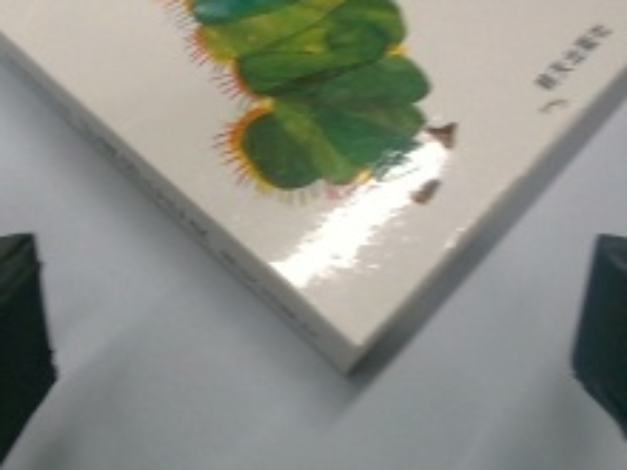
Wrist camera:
camera depth of the book at 297,86: 132 millimetres
farther item, the point at 557,44 vs the point at 237,209: the point at 557,44
distance camera to the point at 277,431: 111 millimetres
the point at 158,425 observed depth: 110 millimetres
the point at 460,106 depth: 133 millimetres
d(the point at 557,44, the book at 297,86): 60 millimetres
the point at 24,223 depth from viewpoint: 127 millimetres
